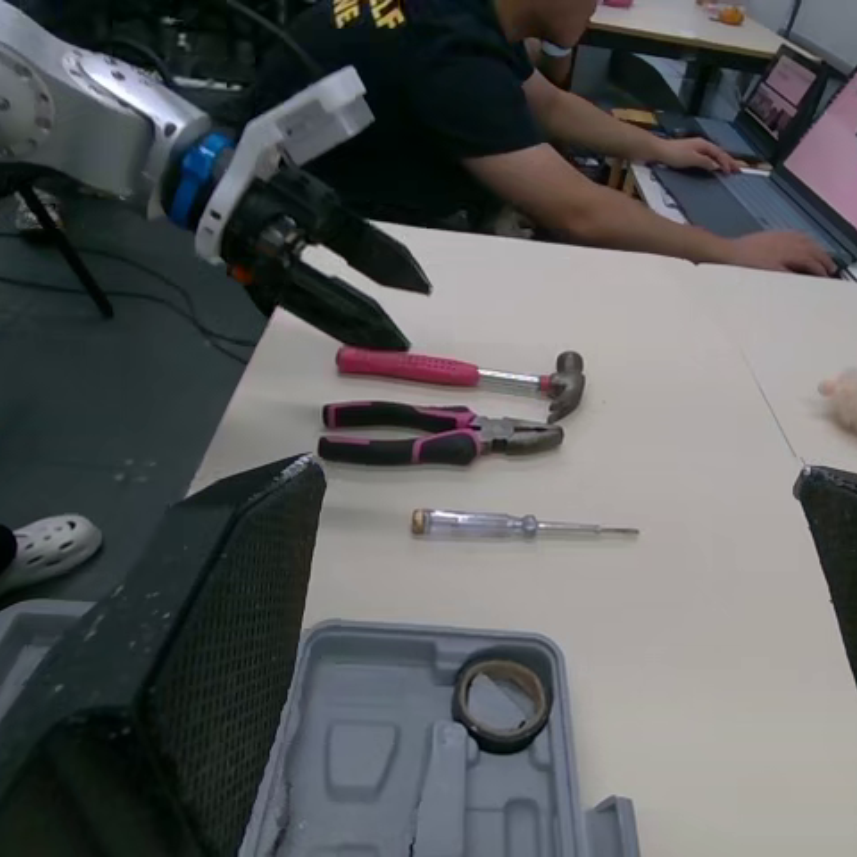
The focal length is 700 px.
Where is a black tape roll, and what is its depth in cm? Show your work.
Location: (502, 741)
Opposite edges: (454, 696), (548, 715)
Size in pixels = √((548 − 454)² + (715 − 696)²) = 96 px
True size ≈ 4.1 cm
Distance = focal length × true size / size in pixels = 700 × 4.1 / 96 = 29.9 cm
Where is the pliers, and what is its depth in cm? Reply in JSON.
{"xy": [463, 436], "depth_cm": 42.9}
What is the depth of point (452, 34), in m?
0.786
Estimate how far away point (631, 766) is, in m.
0.297
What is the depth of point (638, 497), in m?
0.431
